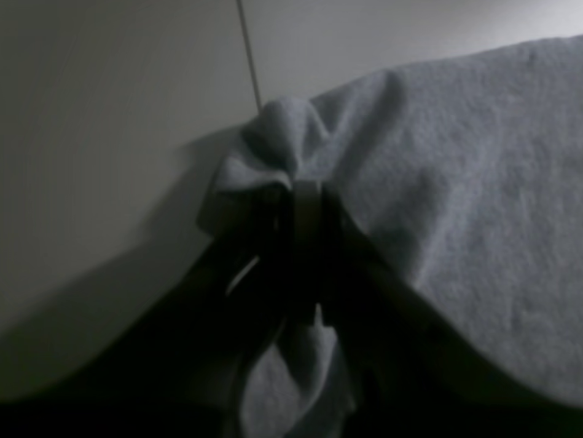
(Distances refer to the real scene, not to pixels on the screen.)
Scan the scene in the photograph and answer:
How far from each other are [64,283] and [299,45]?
4.61 inches

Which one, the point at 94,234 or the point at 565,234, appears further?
the point at 565,234

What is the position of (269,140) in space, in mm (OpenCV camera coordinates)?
(-7, -28, 118)

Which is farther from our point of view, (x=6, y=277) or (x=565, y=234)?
(x=565, y=234)

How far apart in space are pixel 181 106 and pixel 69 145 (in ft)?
0.12

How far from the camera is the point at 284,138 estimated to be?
11.8 centimetres

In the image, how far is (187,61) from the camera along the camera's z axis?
0.387 feet

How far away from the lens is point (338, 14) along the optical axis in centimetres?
13.2

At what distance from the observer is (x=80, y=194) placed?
0.354 feet

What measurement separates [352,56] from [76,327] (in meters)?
0.14

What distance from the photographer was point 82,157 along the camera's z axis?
0.11 meters

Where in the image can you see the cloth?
(514, 181)

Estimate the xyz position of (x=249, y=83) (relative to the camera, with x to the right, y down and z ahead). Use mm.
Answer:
(-15, -50, 123)

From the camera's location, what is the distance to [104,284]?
109mm

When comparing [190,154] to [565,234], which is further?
[565,234]

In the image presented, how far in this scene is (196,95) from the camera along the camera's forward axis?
0.390ft

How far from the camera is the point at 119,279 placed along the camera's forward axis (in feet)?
0.36

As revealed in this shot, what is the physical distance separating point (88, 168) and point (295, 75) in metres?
0.08
